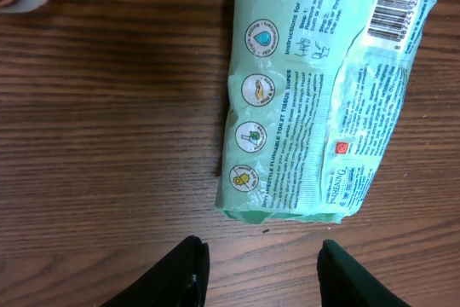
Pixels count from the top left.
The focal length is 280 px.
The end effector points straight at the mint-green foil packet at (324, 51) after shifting 2.5 cm right and 6.1 cm up.
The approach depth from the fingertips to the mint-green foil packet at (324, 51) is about 4.2 cm.
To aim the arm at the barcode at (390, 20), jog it 4.9 cm right and 7.2 cm up.
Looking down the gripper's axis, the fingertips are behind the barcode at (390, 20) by 4.3 cm.
